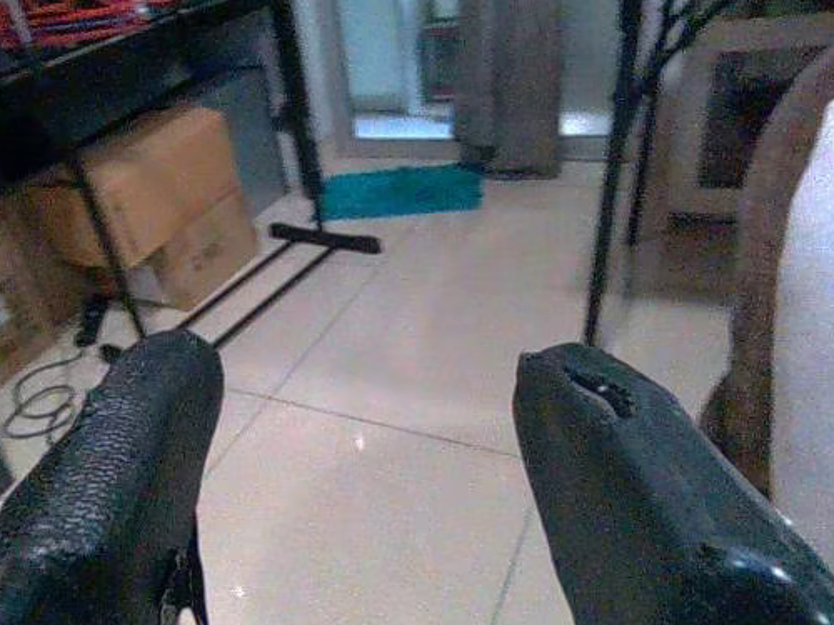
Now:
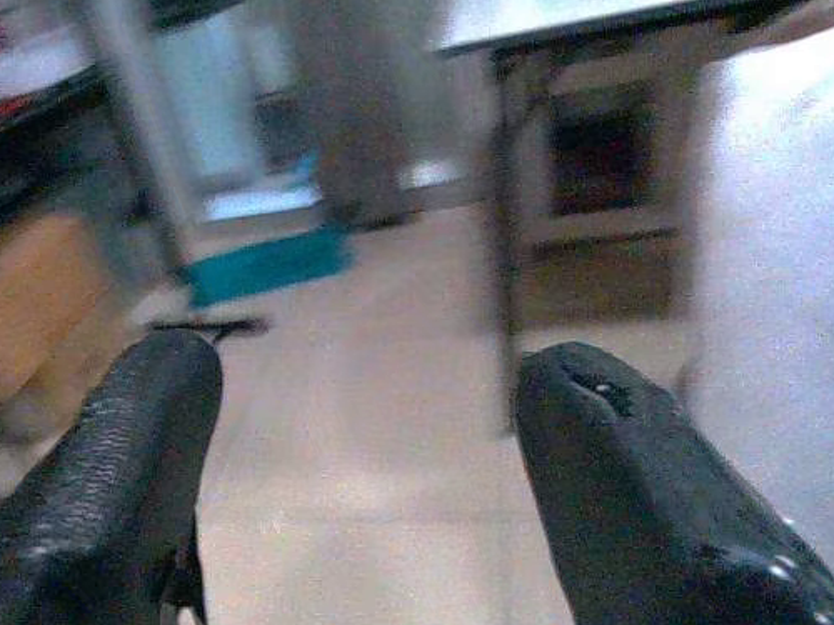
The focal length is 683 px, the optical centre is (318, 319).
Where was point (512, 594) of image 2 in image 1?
[533, 534]
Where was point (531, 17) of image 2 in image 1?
out of view
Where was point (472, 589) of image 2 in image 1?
[497, 520]
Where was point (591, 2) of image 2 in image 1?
out of view
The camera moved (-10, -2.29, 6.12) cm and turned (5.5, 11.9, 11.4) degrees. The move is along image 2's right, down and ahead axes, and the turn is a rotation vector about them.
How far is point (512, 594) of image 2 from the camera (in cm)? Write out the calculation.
In image 1: (533, 534)
Lens distortion: small
Without the rotation = (533, 534) rotated by (-5.5, -11.9, -11.4) degrees = (433, 563)
Shift in x = 433 - 512 = -79 px
Pixels from centre = 433 - 318 = 115 px
Depth = (focal length * move right - pixels from centre * move ahead) / shift = (683 * (-10) - 115 * 6.12) / (-79) = (-6830 - 703.8) / (-79) = -7533.8 / (-79) = 95.4 cm
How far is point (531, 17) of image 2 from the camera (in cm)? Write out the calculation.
In image 1: out of view, so can't triangulate
Depth by eye ~ 92.3 cm
